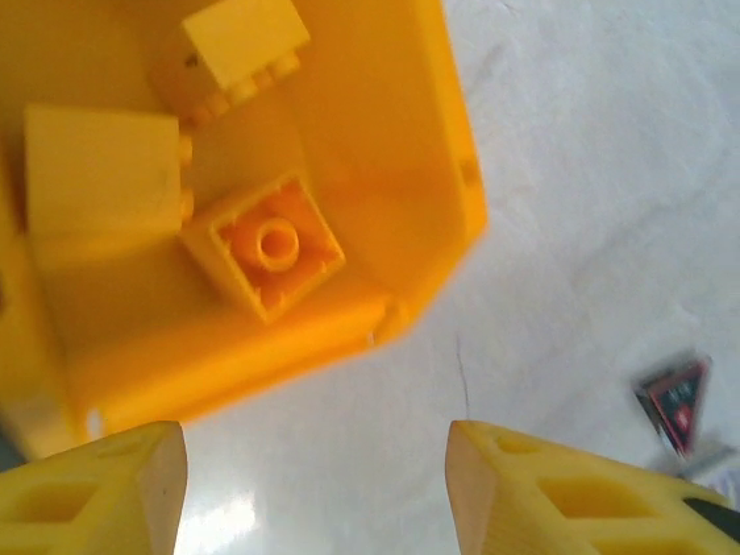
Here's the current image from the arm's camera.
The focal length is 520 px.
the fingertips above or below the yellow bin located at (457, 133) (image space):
Below.
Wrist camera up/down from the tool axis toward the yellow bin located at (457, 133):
Up.
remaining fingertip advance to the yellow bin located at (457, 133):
0.066 meters.
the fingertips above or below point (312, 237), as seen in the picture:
Below.
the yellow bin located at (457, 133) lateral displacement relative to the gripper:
Right: 0.037 meters.
